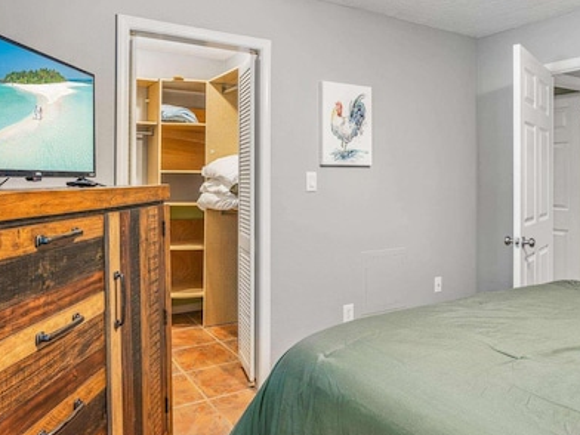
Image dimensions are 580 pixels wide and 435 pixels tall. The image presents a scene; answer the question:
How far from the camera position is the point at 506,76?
3.58 meters

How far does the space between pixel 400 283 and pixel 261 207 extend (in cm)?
129

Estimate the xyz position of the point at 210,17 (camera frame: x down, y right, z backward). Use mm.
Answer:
(-1162, -457, -2558)

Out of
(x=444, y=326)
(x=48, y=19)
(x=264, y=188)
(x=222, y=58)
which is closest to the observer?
(x=444, y=326)

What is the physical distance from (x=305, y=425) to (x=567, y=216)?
3762 mm

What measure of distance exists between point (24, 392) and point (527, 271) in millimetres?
2766

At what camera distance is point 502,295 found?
1929 millimetres

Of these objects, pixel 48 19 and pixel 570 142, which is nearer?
pixel 48 19

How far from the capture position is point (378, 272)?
3.32 metres

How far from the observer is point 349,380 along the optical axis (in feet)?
3.98

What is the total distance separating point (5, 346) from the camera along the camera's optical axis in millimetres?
1090

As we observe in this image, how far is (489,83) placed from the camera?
3.70 metres

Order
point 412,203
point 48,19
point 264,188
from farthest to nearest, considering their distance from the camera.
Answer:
point 412,203 → point 264,188 → point 48,19

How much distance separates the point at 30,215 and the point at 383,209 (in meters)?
2.56

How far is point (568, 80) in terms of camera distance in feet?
11.9

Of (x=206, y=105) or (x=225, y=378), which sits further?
(x=206, y=105)

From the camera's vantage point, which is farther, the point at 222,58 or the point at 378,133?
the point at 222,58

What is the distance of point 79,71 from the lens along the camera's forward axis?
183 centimetres

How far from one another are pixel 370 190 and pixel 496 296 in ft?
4.80

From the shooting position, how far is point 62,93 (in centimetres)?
173

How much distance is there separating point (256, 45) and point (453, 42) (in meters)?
1.82

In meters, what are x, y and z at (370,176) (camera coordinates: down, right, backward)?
(-0.30, 0.57, -3.24)

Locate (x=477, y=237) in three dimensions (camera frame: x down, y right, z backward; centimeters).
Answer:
(16, 157, -386)
